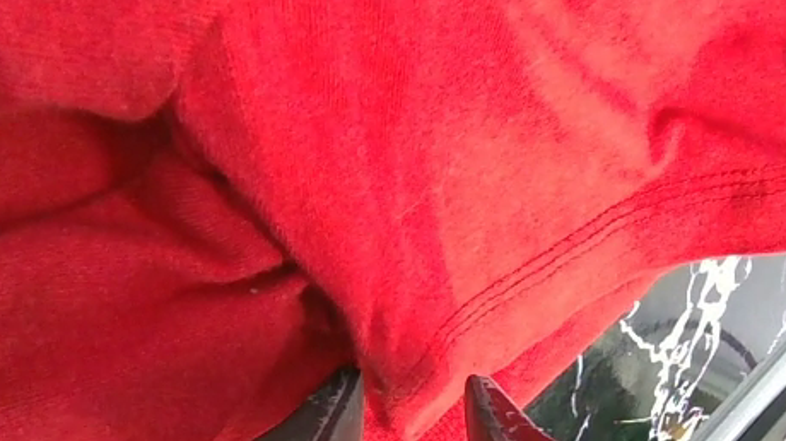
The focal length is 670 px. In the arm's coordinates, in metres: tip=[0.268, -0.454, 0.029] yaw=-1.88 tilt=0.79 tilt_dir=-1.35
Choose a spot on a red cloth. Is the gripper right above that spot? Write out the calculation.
Red cloth: pixel (216, 147)
Where the gripper would land: (412, 393)
Offset right in the image ≈ -0.042 m
Offset up in the image ≈ 0.064 m
Image right, in the arm's axes = (cos(yaw), sin(yaw)) = (cos(-1.88), sin(-1.88)) = (-0.304, -0.953)
Image up, in the arm's axes = (-sin(yaw), cos(yaw)) = (0.953, -0.304)
Move = offset right · image right + offset up · image up = -0.042 · (-0.304, -0.953) + 0.064 · (0.953, -0.304) = (0.074, 0.021) m
Target = tip + move = (0.268, -0.454) + (0.074, 0.021) = (0.342, -0.433) m
Distance to move = √(0.074² + 0.021²) = 0.077 m
Lined up (within 0.02 m)? 0.077 ≥ 0.02, so no
